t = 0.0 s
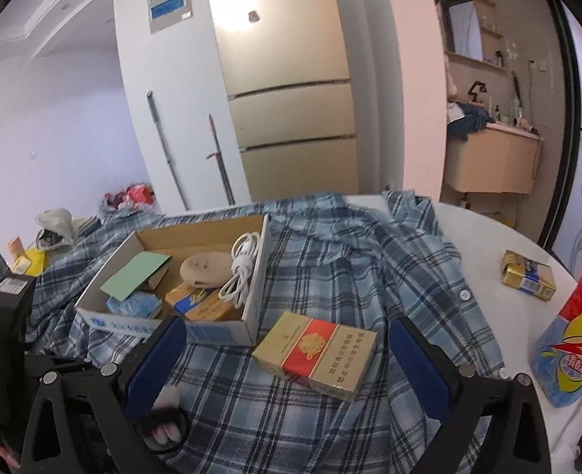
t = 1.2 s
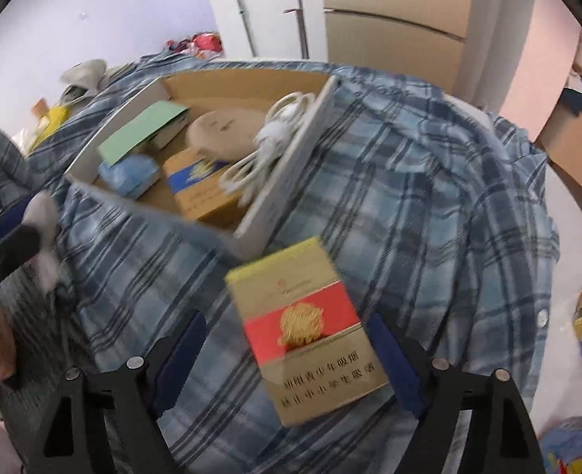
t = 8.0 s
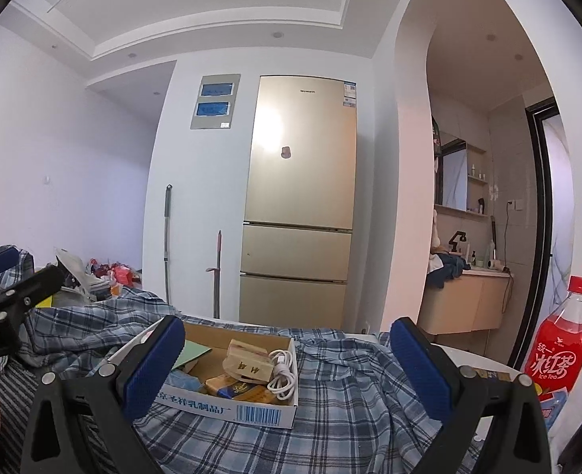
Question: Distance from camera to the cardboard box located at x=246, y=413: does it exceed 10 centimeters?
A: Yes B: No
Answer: A

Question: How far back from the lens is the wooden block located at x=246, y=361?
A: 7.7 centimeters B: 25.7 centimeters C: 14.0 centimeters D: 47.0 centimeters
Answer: B

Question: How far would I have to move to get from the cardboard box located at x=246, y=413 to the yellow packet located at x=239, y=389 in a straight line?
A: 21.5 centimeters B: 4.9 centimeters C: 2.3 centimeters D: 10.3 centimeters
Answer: B

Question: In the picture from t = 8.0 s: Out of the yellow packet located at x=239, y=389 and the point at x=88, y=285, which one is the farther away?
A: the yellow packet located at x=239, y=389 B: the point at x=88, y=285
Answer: B

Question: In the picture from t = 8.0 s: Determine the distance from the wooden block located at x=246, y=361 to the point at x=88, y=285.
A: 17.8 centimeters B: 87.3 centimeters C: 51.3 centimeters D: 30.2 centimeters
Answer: C

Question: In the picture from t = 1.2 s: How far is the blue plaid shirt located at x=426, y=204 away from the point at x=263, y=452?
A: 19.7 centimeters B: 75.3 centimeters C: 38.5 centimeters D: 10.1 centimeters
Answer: A

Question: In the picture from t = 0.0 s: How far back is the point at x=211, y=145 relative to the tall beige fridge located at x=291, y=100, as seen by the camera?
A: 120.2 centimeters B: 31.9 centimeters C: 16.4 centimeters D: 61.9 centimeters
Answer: D

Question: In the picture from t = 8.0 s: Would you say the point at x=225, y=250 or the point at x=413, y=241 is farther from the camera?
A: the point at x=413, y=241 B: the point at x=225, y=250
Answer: B

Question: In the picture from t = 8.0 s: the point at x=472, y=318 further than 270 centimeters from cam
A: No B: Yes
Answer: A

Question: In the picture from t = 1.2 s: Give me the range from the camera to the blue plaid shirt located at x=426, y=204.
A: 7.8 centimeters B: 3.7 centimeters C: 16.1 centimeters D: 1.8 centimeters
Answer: C

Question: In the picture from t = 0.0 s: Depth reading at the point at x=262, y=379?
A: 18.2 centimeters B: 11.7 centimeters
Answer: A

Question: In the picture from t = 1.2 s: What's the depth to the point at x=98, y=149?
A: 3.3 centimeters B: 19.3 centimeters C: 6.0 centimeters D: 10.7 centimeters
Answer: B

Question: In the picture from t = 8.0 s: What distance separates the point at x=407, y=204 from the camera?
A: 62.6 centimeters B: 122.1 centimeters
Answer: B

